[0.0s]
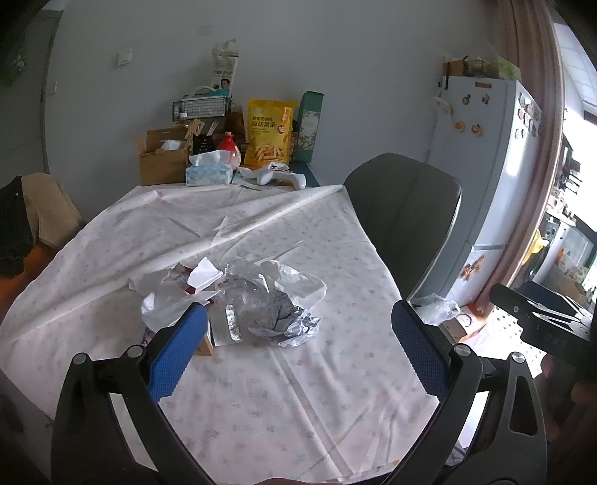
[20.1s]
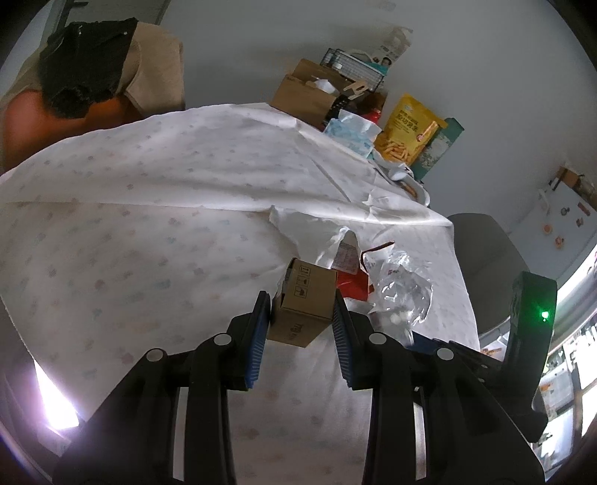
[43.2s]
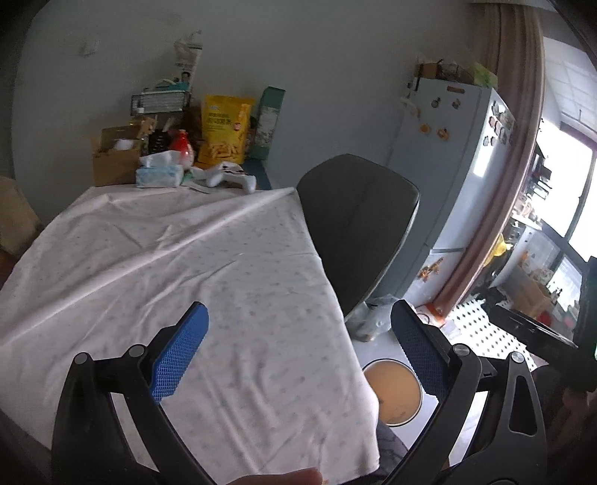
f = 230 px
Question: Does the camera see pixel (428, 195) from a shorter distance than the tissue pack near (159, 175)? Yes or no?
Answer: No

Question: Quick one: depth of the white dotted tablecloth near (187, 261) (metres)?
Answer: 0.377

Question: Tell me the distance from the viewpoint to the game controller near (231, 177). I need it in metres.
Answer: 0.660

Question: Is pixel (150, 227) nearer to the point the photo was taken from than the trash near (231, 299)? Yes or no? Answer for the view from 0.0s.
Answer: No

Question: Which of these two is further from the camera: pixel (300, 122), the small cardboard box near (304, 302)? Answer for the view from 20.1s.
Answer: pixel (300, 122)

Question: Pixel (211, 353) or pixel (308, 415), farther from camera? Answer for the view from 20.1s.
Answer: pixel (308, 415)

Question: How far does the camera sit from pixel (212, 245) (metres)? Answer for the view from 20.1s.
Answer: 0.187

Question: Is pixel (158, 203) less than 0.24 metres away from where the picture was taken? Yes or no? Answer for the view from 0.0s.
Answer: No

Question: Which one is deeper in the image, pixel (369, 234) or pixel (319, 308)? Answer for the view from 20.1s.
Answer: pixel (369, 234)

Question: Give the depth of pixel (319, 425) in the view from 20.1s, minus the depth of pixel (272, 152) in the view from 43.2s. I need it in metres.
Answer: -0.972

